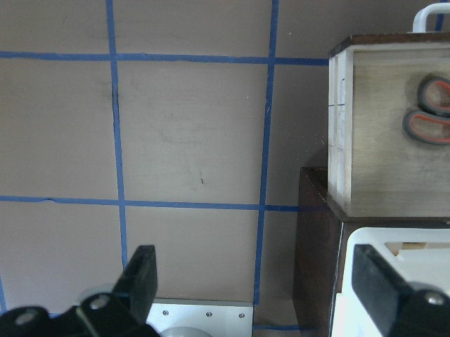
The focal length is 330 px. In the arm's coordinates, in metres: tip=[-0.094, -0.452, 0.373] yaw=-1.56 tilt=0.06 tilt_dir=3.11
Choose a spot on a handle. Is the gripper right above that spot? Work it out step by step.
Handle: pixel (419, 27)
Spot straight below the gripper: (243, 130)
Error right in the image ≈ 0.184 m
Error up in the image ≈ 0.128 m
Image right, in the arm's axes = (cos(yaw), sin(yaw)) = (cos(-1.56), sin(-1.56)) = (0.011, -1.000)
Image up, in the arm's axes = (-sin(yaw), cos(yaw)) = (1.000, 0.011)
Move = error right * image right + error up * image up = 0.184 * (0.011, -1.000) + 0.128 * (1.000, 0.011) = (0.130, -0.183) m
Goal = tip + move = (-0.094, -0.452) + (0.130, -0.183) = (0.036, -0.635) m
Length of the move = sqrt(0.130^2 + (-0.183)^2) = 0.224 m
Lined up (within 0.02 m)? 0.224 >= 0.02, so no
